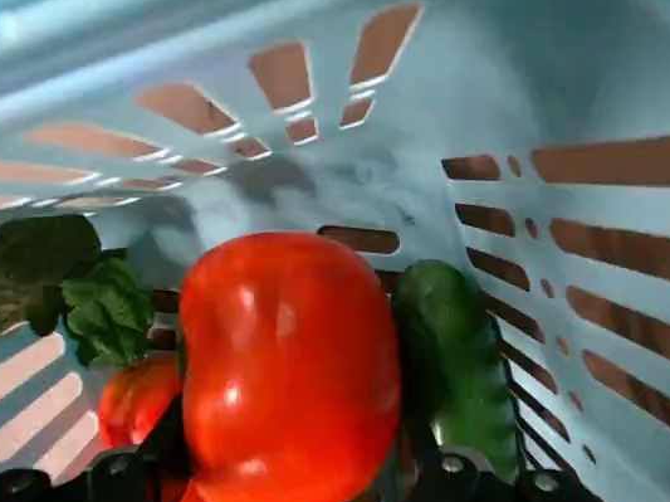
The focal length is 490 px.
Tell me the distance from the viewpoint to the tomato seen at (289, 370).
Roughly 12.7 centimeters.
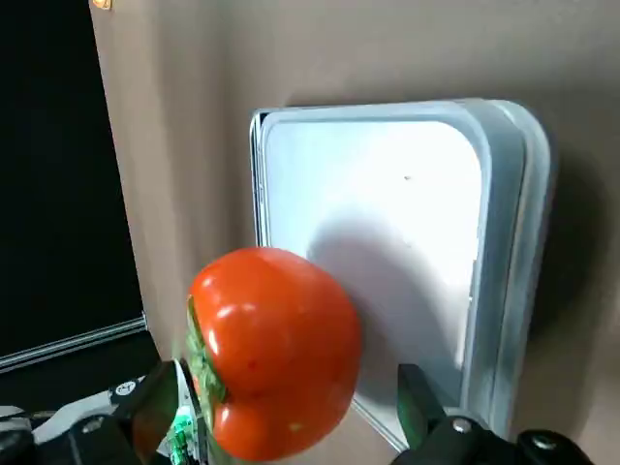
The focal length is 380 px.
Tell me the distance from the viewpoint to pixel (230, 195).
Roughly 38.9 centimeters.
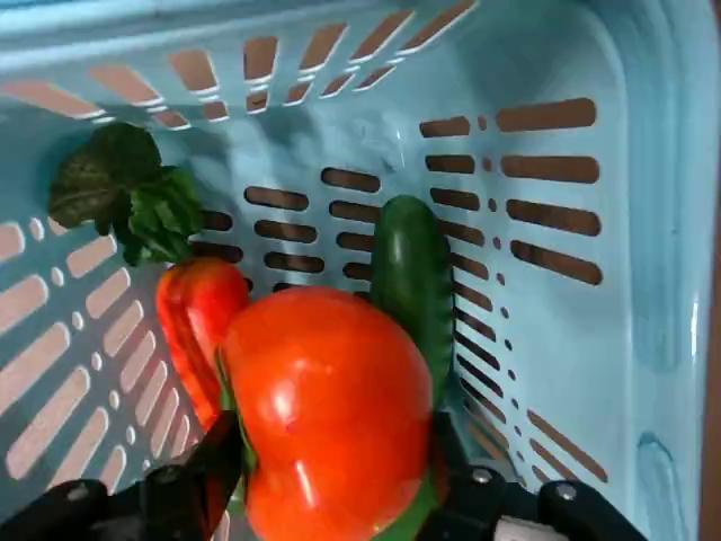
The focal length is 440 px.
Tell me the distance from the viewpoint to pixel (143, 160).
Roughly 17.6 centimeters.
